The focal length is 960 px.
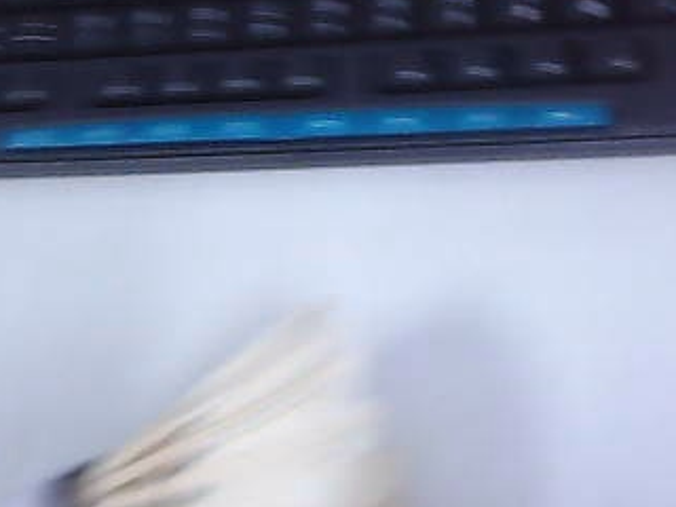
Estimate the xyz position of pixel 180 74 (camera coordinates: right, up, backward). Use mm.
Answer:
(-48, 55, -290)

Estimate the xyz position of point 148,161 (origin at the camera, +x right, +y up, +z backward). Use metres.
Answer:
(-0.058, 0.028, -0.290)

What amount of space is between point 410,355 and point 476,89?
81 millimetres

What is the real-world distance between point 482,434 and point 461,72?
10.5cm

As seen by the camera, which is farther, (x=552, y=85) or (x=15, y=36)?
(x=15, y=36)

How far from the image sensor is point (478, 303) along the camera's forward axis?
0.255 m

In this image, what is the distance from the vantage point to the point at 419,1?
0.288 m

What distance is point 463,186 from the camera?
28.0 cm

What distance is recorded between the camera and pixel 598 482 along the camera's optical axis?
0.727 ft

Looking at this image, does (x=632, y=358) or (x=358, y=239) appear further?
(x=358, y=239)

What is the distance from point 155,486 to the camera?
214mm

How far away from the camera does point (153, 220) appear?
287 millimetres

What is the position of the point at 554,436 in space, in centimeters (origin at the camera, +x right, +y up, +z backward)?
(5.0, -4.2, -23.0)

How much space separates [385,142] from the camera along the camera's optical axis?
276 millimetres

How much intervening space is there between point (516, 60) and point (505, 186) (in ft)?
0.119

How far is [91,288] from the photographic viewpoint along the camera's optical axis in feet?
0.894

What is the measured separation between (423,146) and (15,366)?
0.129 m

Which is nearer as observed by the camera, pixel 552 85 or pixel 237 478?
pixel 237 478

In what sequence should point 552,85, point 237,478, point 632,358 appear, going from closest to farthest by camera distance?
point 237,478 < point 632,358 < point 552,85

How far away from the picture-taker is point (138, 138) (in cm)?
28.6

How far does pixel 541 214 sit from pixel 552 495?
0.082 meters

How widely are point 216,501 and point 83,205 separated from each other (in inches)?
4.65

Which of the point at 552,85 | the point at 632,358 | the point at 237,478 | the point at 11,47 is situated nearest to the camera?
the point at 237,478
